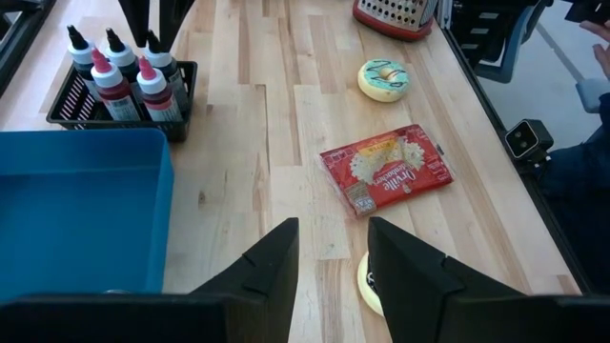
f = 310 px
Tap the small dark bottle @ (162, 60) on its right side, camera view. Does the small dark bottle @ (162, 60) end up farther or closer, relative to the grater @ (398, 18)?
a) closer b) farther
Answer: b)
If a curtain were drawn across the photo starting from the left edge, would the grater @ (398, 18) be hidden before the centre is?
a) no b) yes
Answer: a)
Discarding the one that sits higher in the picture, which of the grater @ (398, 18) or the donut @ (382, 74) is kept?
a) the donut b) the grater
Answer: a)
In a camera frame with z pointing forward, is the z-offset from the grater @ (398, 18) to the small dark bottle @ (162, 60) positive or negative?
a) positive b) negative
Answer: b)
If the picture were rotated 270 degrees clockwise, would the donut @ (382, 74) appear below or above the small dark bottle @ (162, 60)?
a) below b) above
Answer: b)
